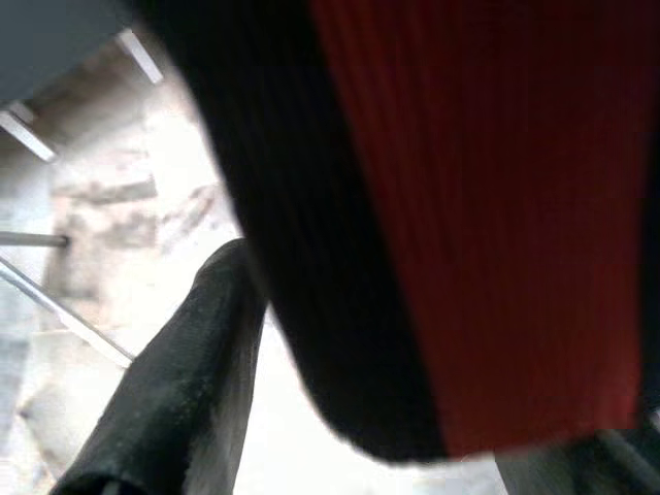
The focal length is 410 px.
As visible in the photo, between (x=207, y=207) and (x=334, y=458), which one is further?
(x=207, y=207)

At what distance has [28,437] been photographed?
0.785 meters

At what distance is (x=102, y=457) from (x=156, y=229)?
3.120 feet

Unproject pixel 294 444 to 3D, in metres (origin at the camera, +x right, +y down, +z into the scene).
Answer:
(-0.058, 0.318, 0.664)

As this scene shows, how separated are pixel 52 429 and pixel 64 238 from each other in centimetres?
43.4

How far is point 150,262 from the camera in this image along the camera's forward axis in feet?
2.976

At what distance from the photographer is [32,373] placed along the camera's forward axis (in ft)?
2.771

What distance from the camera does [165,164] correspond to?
1.052m

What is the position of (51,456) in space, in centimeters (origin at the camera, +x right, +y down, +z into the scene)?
(-51.8, 38.6, 75.9)

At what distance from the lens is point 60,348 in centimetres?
85.6

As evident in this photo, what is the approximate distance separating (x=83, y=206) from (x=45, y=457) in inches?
22.92

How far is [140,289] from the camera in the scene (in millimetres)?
878

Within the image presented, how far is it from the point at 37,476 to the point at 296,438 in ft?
1.627

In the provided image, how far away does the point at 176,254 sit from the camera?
2.958 feet

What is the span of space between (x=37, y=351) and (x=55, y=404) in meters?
0.135

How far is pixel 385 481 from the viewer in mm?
626

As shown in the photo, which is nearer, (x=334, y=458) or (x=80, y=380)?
(x=334, y=458)

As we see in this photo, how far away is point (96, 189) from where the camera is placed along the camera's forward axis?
42.12 inches

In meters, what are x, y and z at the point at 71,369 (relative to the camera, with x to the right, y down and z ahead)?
(-0.524, 0.246, 0.828)

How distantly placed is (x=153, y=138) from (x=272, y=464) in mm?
885
